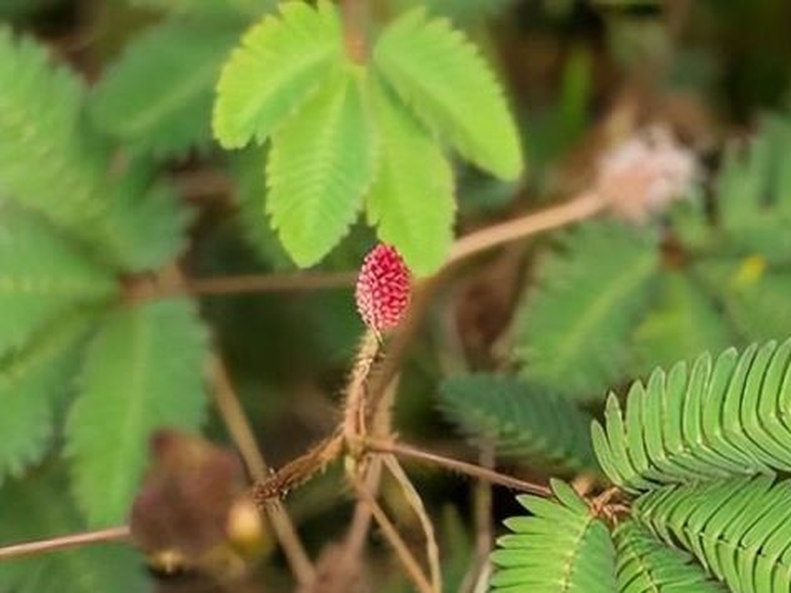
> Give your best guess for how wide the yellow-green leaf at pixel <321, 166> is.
0.7 inches
